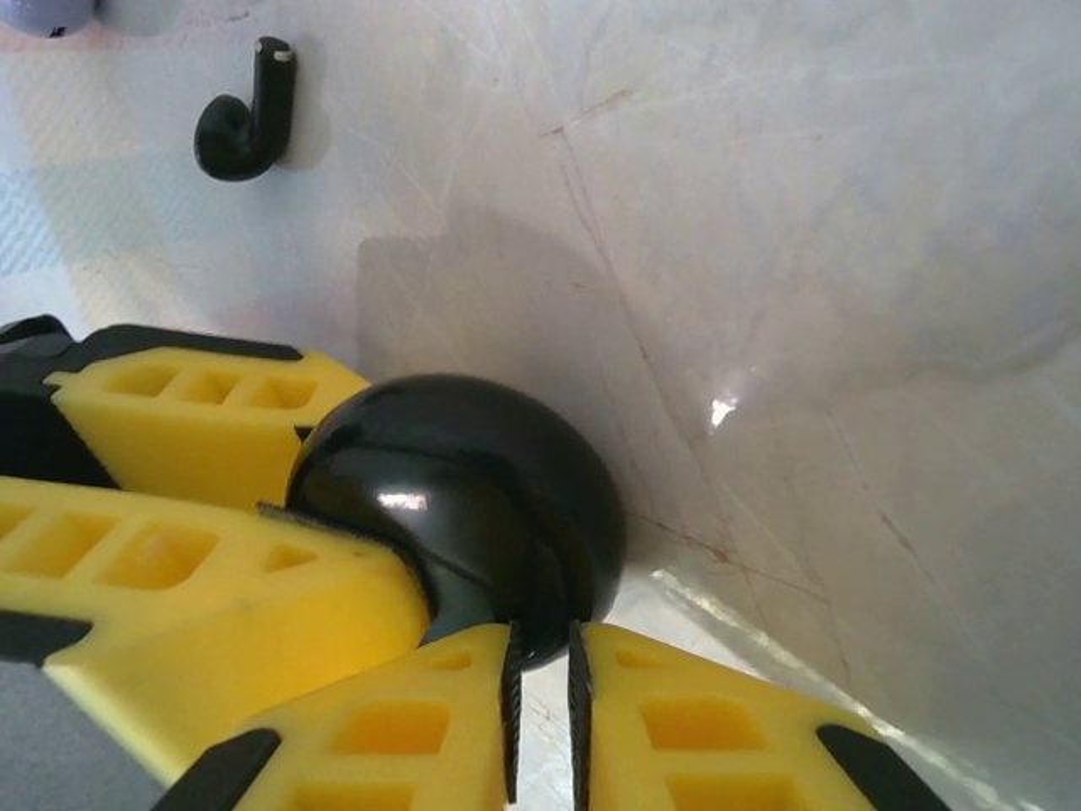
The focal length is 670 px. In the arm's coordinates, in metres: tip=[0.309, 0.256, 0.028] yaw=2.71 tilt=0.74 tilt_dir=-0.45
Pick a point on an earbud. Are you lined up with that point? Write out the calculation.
Earbud: pixel (242, 142)
Spot straight below the gripper: (543, 658)
Gap right in the picture ≈ -0.085 m
Gap up in the picture ≈ 0.064 m
Picture right, in the arm's axes = (cos(yaw), sin(yaw)) = (cos(2.71), sin(2.71)) = (-0.908, 0.418)
Picture up, in the arm's axes = (-sin(yaw), cos(yaw)) = (-0.418, -0.908)
Move = gap right · picture right + gap up · picture up = -0.085 · (-0.908, 0.418) + 0.064 · (-0.418, -0.908) = (0.050, -0.094) m
Target = tip + move = (0.309, 0.256) + (0.050, -0.094) = (0.359, 0.162) m
Length of the move = √(0.050² + (-0.094)²) = 0.106 m
Lined up (within 0.02 m)? 0.106 ≥ 0.02, so no
